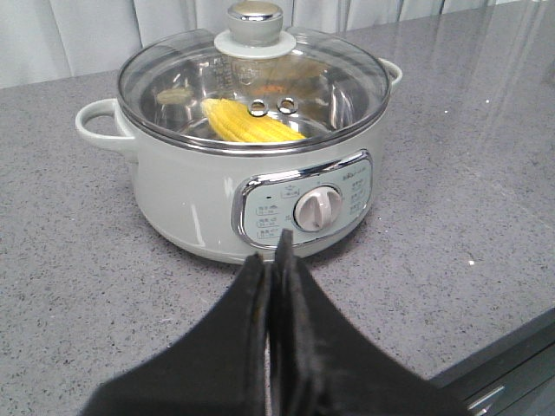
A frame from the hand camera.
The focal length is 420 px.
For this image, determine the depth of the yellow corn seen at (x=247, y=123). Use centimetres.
40.5 cm
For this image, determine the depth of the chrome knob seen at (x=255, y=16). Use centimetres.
33.3 cm
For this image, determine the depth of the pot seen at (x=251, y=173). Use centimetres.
30.0 cm
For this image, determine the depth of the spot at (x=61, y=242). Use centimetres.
40.8 cm
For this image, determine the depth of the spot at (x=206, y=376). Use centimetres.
6.1 cm
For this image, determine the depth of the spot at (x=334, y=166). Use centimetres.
31.3 cm
